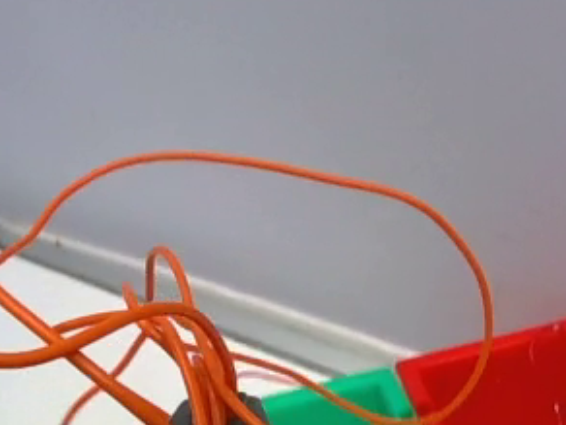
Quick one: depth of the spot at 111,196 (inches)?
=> About 23.5 inches.
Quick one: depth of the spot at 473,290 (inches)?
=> About 17.4 inches.
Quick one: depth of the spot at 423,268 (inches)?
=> About 17.9 inches.
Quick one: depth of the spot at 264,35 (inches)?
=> About 16.6 inches.
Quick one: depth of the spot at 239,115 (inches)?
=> About 18.4 inches.
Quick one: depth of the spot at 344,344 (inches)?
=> About 20.2 inches.
